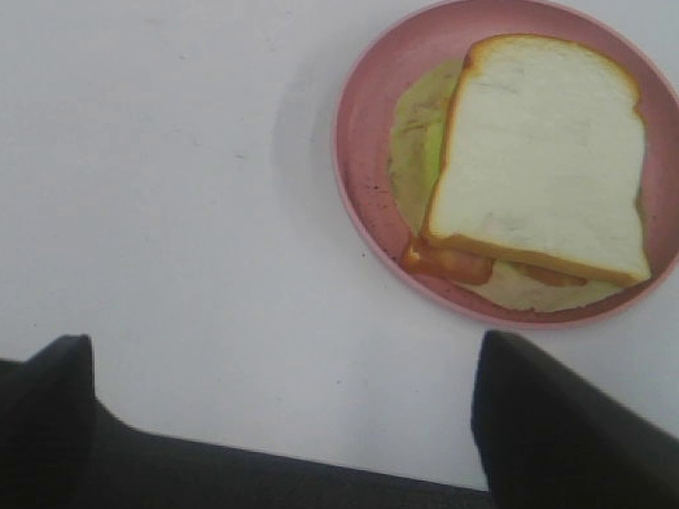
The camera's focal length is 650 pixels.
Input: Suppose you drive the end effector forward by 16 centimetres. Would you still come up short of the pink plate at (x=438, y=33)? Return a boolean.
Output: True
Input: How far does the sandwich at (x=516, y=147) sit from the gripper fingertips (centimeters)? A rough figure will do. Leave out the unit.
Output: 26
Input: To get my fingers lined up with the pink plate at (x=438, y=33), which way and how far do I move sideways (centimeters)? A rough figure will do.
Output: right 10
